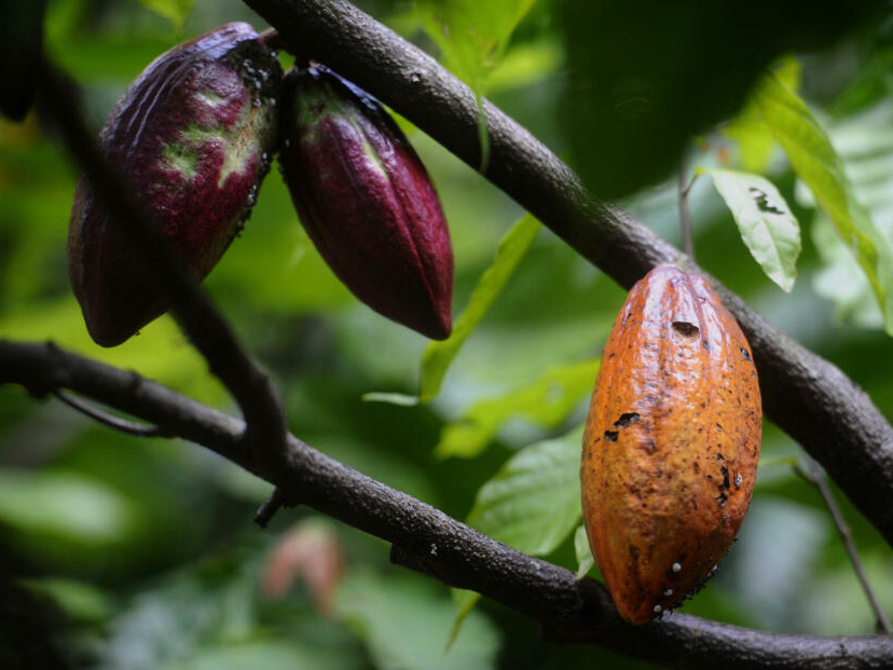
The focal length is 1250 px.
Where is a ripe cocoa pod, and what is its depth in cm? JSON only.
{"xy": [669, 442], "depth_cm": 55.4}
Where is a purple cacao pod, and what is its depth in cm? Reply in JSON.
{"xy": [177, 172], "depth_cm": 57.5}
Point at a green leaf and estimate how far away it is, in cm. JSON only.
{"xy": [845, 212], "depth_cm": 70.5}
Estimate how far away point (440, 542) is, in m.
0.59
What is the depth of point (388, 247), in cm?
62.3
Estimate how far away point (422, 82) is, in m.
0.63
